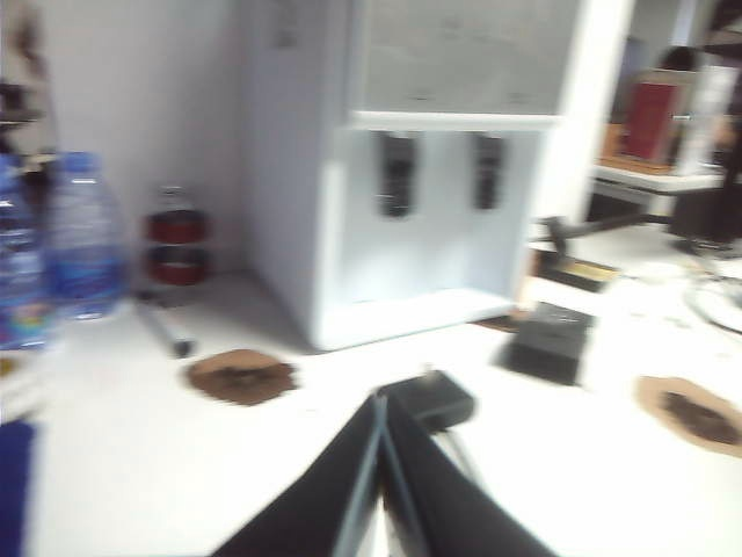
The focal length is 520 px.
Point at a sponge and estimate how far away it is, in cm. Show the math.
Position in the image: (555, 341)
Edges: (515, 334), (583, 352)
Span in pixels = sqrt((583 - 515)^2 + (352 - 334)^2) = 70 px
Real span ≈ 6.1 cm
Depth = focal length * real span / span in pixels = 520 * 6.1 / 70 = 45.3 cm
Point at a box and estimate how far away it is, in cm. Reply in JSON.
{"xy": [431, 398], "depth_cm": 41.1}
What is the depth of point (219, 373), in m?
0.47
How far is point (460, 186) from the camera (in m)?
0.53
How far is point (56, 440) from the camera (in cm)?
38.8
